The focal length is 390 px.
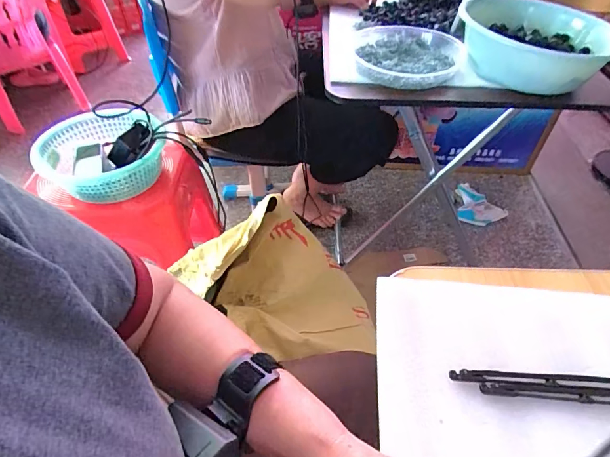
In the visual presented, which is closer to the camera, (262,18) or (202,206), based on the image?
(262,18)

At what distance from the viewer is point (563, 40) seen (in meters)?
0.797

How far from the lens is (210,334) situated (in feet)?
1.077

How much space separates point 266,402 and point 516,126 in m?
1.626

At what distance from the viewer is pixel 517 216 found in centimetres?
149.8

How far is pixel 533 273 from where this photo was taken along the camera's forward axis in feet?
1.361

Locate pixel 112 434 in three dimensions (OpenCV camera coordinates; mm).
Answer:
(-94, 101, 191)

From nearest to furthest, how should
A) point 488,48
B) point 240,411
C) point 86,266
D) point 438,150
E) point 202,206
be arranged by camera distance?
point 86,266 → point 240,411 → point 488,48 → point 202,206 → point 438,150

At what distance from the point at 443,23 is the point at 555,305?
774mm

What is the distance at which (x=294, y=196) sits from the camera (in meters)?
1.329

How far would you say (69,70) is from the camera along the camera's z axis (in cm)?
216.2

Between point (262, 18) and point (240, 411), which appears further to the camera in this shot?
point (262, 18)

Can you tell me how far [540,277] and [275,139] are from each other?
72.2 cm

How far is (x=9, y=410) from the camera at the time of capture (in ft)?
0.527

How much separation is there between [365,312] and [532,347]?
0.485 meters

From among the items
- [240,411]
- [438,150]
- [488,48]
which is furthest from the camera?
[438,150]

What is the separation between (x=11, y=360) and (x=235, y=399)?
15.3 cm

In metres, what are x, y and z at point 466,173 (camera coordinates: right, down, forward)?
(0.711, -0.243, 1.687)

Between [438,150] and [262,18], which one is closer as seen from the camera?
[262,18]

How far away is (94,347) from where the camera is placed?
0.668ft

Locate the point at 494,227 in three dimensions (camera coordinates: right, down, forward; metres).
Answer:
(0.723, -0.005, 1.457)

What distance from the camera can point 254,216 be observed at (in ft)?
2.057

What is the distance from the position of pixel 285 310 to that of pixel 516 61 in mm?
641
